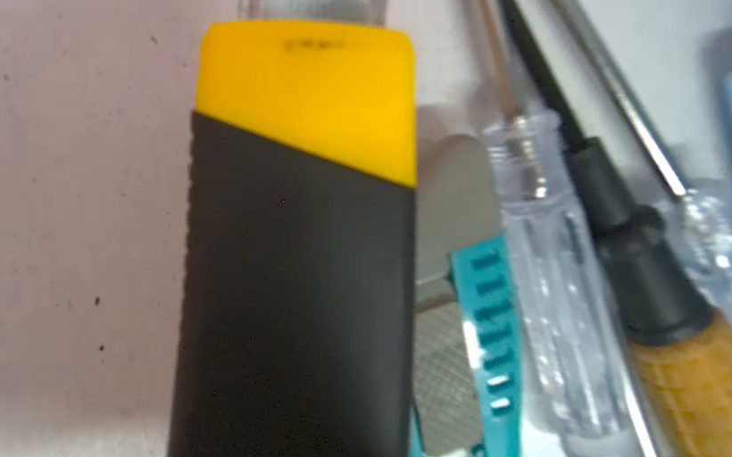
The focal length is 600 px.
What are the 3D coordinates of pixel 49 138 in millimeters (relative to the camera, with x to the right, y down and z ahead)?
(-66, -17, 114)

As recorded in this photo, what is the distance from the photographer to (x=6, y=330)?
4.64 inches

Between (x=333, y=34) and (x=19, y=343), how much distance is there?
0.312 ft

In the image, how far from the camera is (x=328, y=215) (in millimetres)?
76

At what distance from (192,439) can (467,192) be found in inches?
2.90

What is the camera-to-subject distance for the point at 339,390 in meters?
0.079

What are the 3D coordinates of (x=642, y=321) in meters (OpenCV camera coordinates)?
(0.057, 0.018, 0.143)

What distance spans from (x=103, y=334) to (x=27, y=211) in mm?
29

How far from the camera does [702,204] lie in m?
0.144

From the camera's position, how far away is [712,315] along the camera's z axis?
14.2 centimetres

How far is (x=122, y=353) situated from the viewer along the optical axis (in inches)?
4.92

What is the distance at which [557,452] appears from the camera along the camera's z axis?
15.7 centimetres

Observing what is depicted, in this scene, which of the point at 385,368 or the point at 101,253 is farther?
the point at 101,253

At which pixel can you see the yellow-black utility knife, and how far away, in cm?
(298, 255), 7.6 cm

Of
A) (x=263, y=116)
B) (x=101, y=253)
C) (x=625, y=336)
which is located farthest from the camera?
(x=625, y=336)

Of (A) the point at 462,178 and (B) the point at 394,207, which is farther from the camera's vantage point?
(A) the point at 462,178

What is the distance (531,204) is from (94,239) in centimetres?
9.3

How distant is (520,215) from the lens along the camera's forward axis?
133 mm
